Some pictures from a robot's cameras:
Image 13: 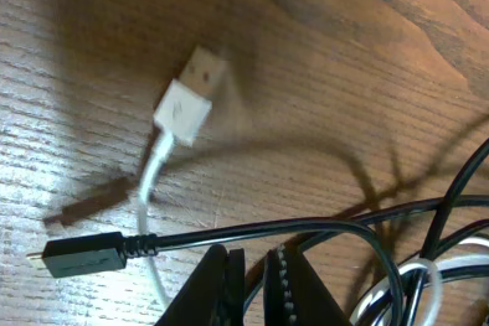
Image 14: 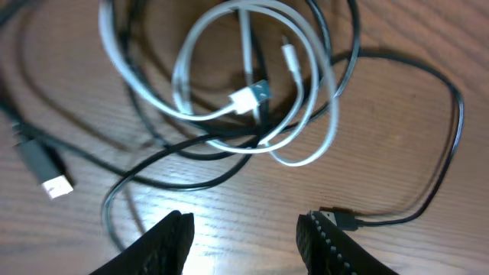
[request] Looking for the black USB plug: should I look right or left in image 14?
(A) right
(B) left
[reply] B
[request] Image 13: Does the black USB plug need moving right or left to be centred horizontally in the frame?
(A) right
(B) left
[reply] A
